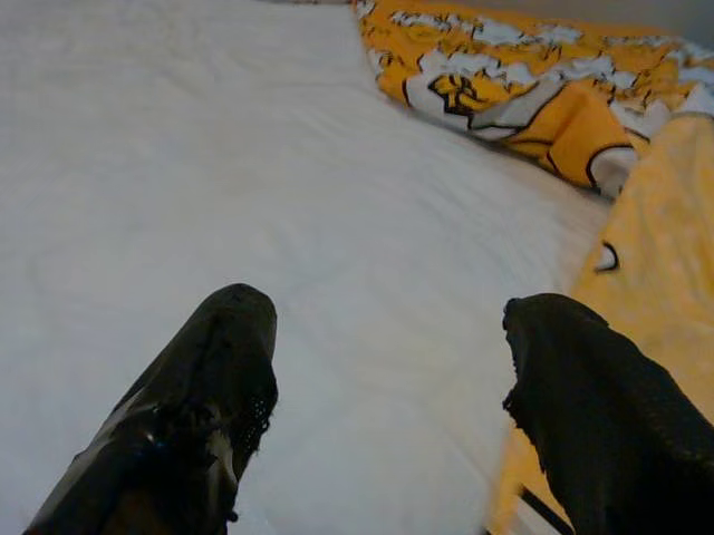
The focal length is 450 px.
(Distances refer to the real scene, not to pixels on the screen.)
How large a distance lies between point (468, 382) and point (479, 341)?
36mm

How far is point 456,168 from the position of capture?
0.486 meters

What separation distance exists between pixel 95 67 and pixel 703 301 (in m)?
0.726

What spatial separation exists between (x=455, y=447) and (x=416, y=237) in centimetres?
18.5

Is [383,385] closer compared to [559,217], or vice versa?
[383,385]

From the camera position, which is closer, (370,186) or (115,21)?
(370,186)

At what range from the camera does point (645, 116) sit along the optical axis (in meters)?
0.450

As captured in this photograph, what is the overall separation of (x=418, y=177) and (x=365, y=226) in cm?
10.9

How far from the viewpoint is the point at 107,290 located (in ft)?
1.013

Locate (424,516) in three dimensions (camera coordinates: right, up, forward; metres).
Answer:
(0.035, -0.128, 0.229)

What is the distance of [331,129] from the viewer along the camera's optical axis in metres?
0.532

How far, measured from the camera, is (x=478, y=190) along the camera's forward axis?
0.455 meters

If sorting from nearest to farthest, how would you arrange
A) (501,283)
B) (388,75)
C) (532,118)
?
1. (501,283)
2. (532,118)
3. (388,75)

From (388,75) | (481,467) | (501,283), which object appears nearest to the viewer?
(481,467)

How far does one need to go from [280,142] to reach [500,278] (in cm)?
28.2

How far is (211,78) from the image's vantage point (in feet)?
2.029

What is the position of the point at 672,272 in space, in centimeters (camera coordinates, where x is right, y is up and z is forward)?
(23.4, -0.5, 33.1)

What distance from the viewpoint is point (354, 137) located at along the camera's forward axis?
519 mm

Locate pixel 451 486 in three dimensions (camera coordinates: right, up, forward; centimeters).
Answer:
(5.0, -11.6, 23.6)

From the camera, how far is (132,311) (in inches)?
11.71

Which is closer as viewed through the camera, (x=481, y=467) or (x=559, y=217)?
(x=481, y=467)

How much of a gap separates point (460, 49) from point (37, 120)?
2.184ft

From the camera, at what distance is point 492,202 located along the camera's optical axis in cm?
44.1
